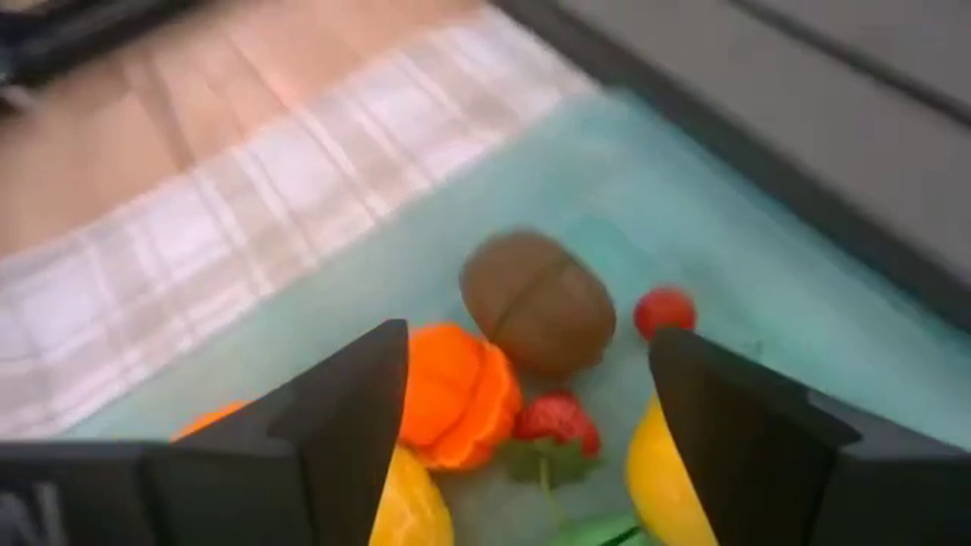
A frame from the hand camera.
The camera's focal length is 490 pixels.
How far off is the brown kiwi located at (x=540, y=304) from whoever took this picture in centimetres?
about 17.9 cm
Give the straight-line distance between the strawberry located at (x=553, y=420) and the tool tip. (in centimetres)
about 8.8 cm
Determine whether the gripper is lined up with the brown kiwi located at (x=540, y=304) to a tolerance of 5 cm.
yep
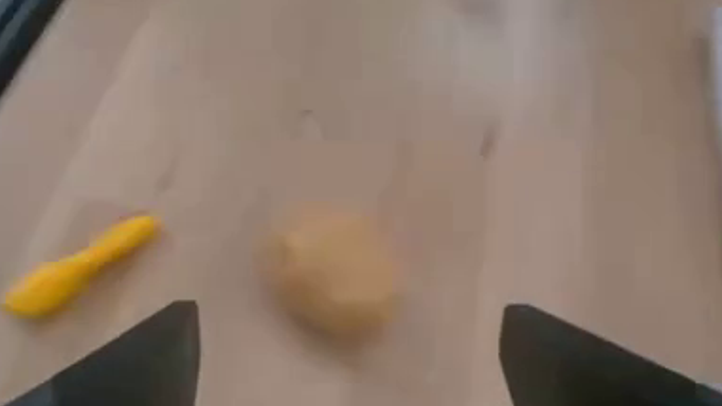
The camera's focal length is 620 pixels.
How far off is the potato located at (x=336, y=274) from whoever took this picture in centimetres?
about 22.4 cm
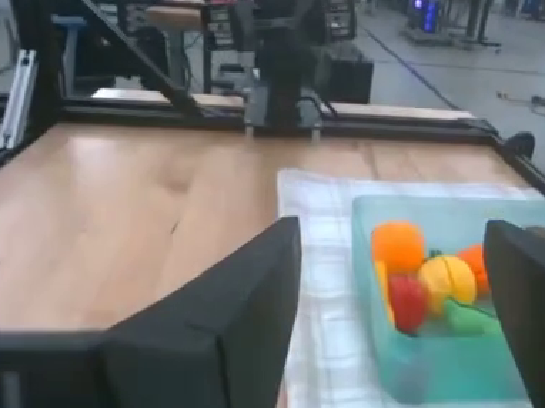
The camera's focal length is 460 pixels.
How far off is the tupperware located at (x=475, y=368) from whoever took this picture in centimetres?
about 31.0 cm
